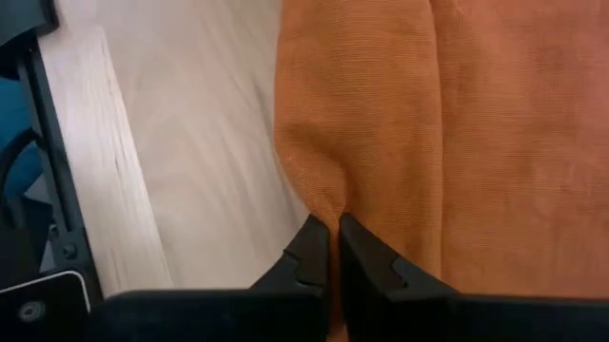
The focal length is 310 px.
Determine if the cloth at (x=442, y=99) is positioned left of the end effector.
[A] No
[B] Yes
A
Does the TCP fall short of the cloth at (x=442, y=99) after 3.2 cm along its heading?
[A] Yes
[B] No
B
